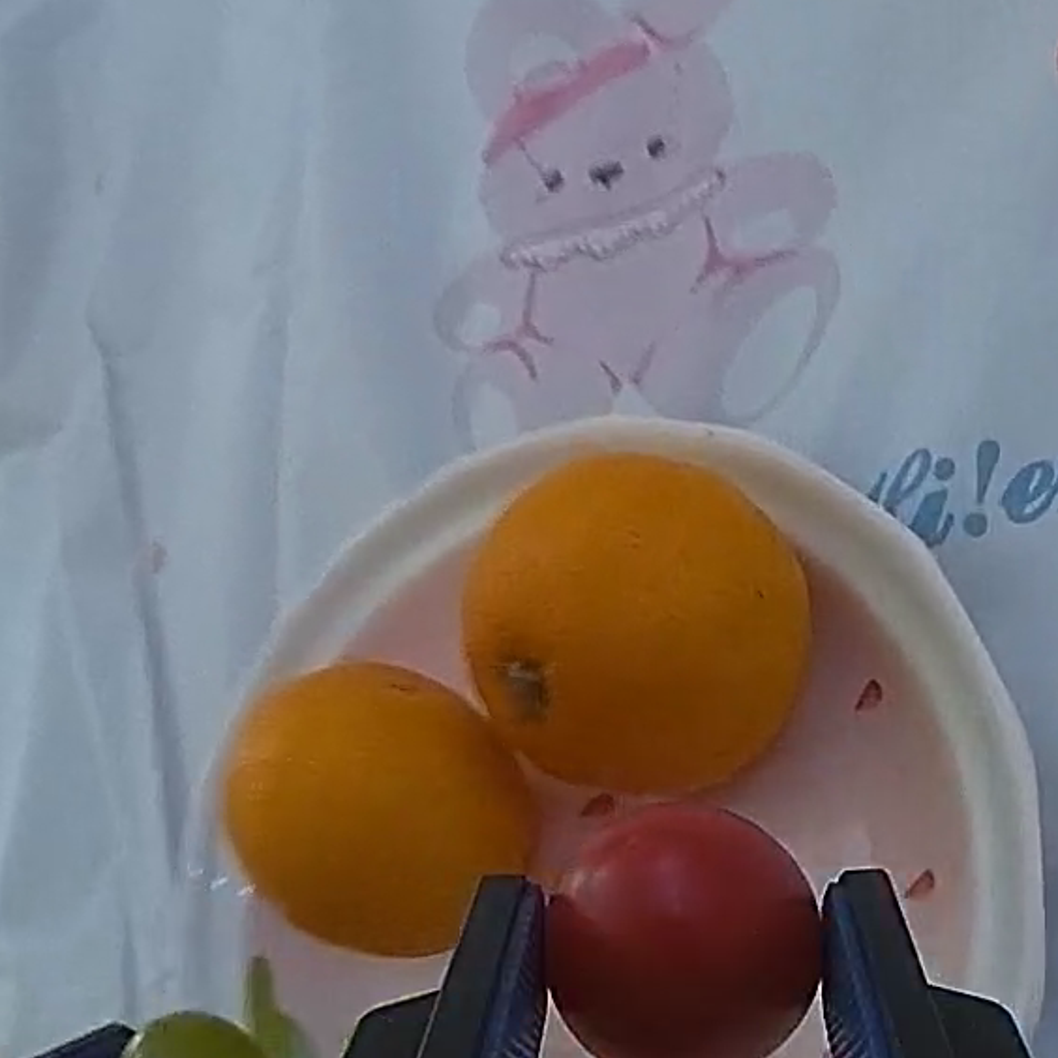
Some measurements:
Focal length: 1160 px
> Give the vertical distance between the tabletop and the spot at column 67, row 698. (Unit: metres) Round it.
Approx. 0.02 metres
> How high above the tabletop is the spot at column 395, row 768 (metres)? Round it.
Approx. 0.04 metres
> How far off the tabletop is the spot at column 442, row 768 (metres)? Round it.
Approx. 0.03 metres
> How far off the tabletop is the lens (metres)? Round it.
Approx. 0.19 metres
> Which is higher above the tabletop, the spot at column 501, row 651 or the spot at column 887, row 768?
The spot at column 501, row 651
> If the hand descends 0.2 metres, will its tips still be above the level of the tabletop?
No
